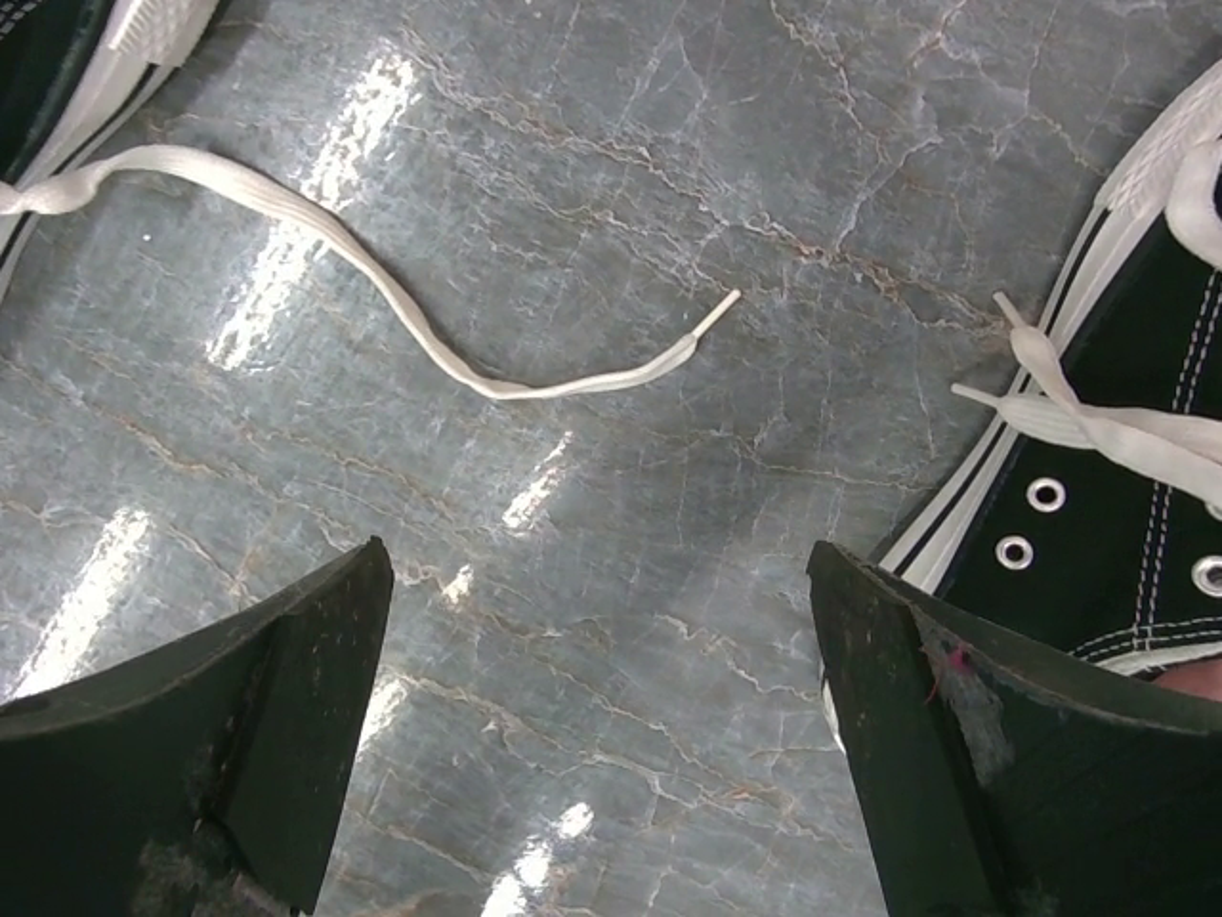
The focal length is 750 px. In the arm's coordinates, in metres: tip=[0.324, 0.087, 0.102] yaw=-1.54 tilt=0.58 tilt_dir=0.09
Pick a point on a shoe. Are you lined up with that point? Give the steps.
Shoe: pixel (1075, 530)
Where the gripper would land: (611, 443)
Offset right in the picture ≈ 0.121 m
Offset up in the picture ≈ -0.011 m
Picture right, in the arm's axes = (cos(yaw), sin(yaw)) = (cos(-1.54), sin(-1.54)) = (0.031, -1.000)
Picture up, in the arm's axes = (-sin(yaw), cos(yaw)) = (1.000, 0.031)
Move = offset right × picture right + offset up × picture up = 0.121 × (0.031, -1.000) + (-0.011) × (1.000, 0.031) = (-0.007, -0.121) m
Goal = tip + move = (0.324, 0.087) + (-0.007, -0.121) = (0.317, -0.034) m
Distance to move = √((-0.007)² + (-0.121)²) = 0.121 m
Lined up (within 0.02 m)? 0.121 ≥ 0.02, so no
